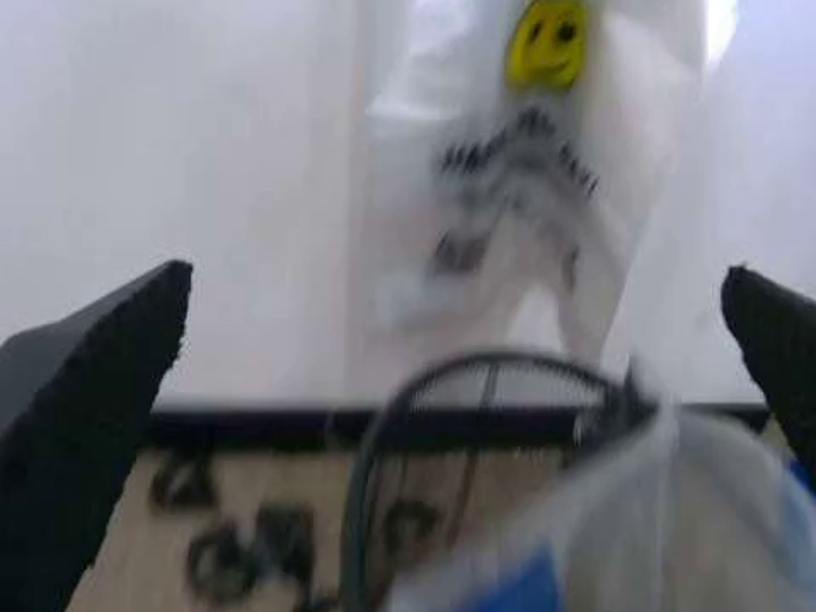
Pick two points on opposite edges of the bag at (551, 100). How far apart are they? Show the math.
Real span ≈ 21.7 cm
Endpoints: (366, 99), (697, 102)
Apparent span = √((697 − 366)² + (102 − 99)²) = 331 px
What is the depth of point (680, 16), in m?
0.354
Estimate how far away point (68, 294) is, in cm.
46.4
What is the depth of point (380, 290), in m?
0.459
